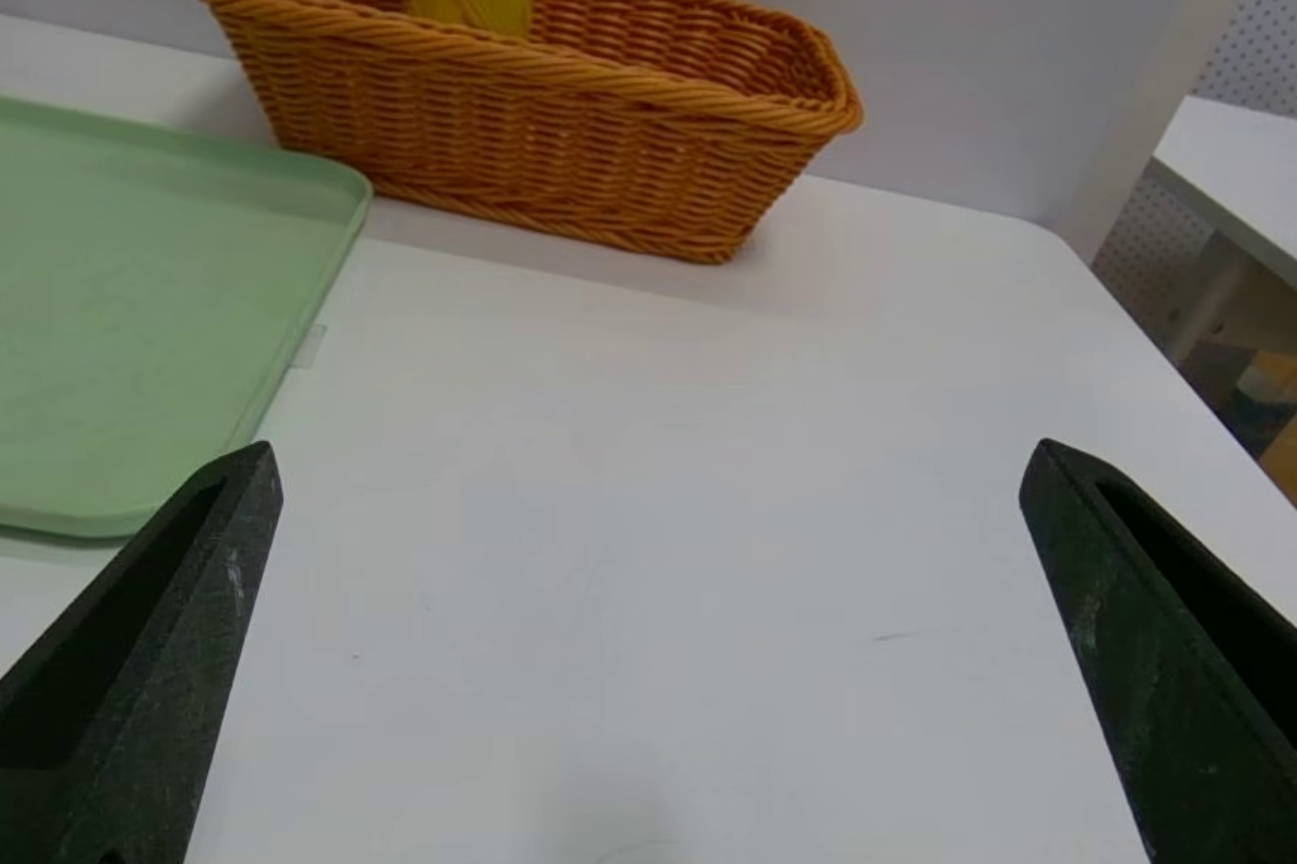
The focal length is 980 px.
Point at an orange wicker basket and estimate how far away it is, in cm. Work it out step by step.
Location: (620, 131)
Edge pixels: (222, 26), (816, 152)
Apparent span = √((816 − 222)² + (152 − 26)²) = 607 px
Actual span ≈ 25.2 cm
Depth = focal length × actual span / apparent span = 980 × 25.2 / 607 = 40.7 cm
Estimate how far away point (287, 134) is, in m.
0.45
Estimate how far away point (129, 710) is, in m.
0.08
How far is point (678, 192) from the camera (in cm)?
43.3
